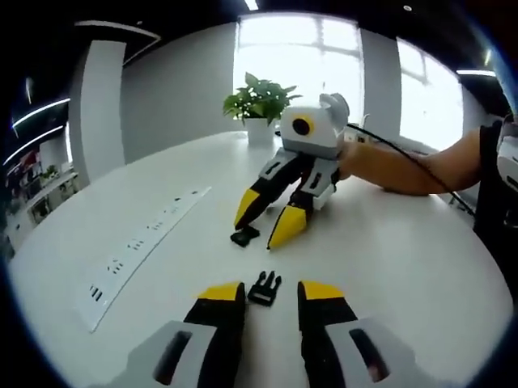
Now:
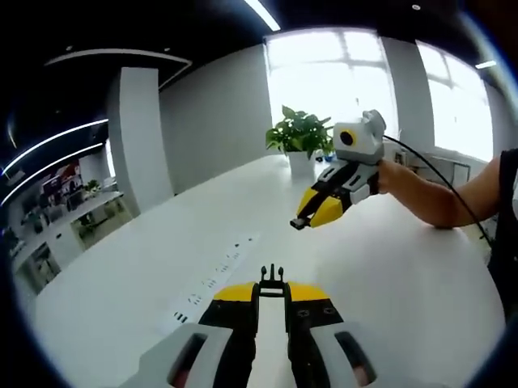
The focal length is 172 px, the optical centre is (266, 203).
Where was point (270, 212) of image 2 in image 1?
[222, 170]
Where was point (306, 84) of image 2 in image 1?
[273, 65]
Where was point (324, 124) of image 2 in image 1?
[288, 93]
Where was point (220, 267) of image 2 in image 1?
[153, 225]
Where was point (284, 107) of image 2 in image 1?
[247, 75]
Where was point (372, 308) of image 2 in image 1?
[372, 271]
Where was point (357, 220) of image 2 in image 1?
hidden
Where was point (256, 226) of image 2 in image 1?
[203, 182]
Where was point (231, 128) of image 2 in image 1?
[191, 105]
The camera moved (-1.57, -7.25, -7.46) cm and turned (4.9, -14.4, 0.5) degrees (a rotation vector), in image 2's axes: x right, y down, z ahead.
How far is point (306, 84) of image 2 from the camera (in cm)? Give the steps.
Same point in image 1: (273, 65)
Lens distortion: too large to triangulate
Depth ≈ 187.6 cm
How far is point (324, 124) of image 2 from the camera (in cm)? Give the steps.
Same point in image 1: (288, 93)
Lens distortion: too large to triangulate
Depth ≈ 78.4 cm
